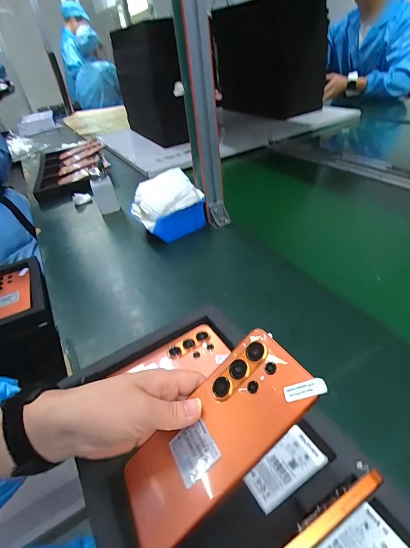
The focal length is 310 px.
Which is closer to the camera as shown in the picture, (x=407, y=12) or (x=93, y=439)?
(x=93, y=439)

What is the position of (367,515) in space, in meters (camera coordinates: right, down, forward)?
(0.129, 0.192, 0.250)

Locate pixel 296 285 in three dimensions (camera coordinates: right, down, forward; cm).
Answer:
(14.2, 1.7, 48.5)

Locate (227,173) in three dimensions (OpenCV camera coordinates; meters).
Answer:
(0.087, -0.389, 1.219)

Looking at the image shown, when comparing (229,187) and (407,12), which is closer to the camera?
(229,187)

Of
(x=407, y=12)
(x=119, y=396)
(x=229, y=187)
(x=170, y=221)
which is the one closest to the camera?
(x=119, y=396)

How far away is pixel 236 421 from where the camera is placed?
0.23m

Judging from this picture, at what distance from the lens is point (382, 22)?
1.44 meters

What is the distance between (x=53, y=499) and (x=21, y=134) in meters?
1.58

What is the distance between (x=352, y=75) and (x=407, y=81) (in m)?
0.25

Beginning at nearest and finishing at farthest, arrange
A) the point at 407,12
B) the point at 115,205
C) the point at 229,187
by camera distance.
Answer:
the point at 115,205
the point at 229,187
the point at 407,12

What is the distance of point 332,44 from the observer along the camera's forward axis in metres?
1.61

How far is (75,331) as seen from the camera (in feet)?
1.58

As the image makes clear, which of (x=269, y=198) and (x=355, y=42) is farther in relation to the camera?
(x=355, y=42)

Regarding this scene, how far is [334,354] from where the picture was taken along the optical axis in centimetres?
38.8

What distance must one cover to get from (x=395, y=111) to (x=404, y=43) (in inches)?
11.15

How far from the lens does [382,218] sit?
1.57 metres

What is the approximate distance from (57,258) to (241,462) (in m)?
0.60

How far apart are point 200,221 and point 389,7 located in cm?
158.1

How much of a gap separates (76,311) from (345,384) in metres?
0.41

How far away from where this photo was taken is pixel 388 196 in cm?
152.8

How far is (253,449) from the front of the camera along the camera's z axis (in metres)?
0.22

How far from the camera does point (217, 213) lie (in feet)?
2.26
